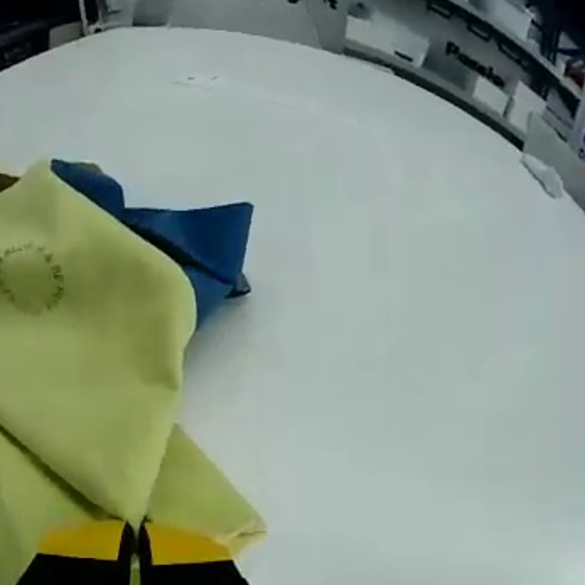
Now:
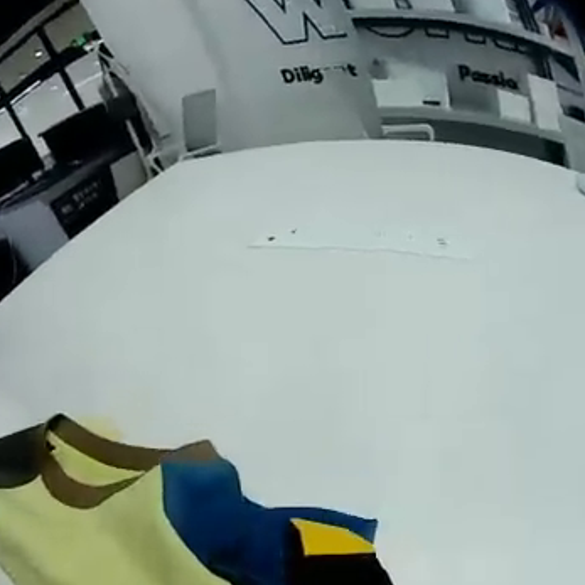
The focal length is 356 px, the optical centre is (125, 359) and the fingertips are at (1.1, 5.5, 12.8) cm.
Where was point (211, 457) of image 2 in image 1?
[99, 174]
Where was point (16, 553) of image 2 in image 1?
out of view
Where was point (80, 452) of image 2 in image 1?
out of view
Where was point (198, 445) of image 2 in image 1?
[87, 166]
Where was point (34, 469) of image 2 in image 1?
out of view
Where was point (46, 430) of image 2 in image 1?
out of view
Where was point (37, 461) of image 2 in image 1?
out of view
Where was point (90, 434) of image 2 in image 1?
out of view
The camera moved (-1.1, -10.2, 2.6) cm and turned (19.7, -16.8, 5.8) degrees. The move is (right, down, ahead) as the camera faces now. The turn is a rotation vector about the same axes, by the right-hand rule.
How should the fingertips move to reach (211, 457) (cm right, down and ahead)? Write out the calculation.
Same point in image 1: (99, 174)
Lens distortion: too large to triangulate
Estimated depth ≈ 20.5 cm
Right of the camera ≈ 5.2 cm
Down from the camera ≈ 5.9 cm
From the fingertips = (right, down, depth) - fingertips = (5.2, 5.9, 20.5) - (1.1, 5.5, 12.8) = (4.1, 0.4, 7.7) cm
If I closed now, would that point be between the fingertips? no
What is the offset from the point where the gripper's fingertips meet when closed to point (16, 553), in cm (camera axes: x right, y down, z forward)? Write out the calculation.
Same point in image 1: out of view, so can't triangulate
Estimated depth ≈ 20.2 cm
Right of the camera ≈ -7.2 cm
Down from the camera ≈ 12.8 cm
From the fingertips = (right, down, depth) - fingertips = (-7.2, 12.8, 20.2) - (1.1, 5.5, 12.8) = (-8.3, 7.3, 7.4) cm
If I closed now, would that point be between the fingertips? no
